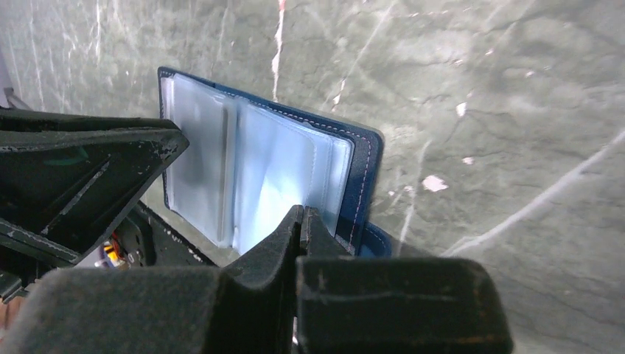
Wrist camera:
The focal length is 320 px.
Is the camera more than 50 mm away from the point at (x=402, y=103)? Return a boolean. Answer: True
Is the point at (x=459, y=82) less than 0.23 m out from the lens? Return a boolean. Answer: True
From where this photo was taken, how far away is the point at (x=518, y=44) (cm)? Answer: 9.2 cm.
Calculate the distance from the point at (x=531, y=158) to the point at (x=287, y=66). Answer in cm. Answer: 10.2 cm.
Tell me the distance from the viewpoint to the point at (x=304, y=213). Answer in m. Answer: 0.138 m.
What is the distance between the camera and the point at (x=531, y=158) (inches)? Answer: 3.9 in.
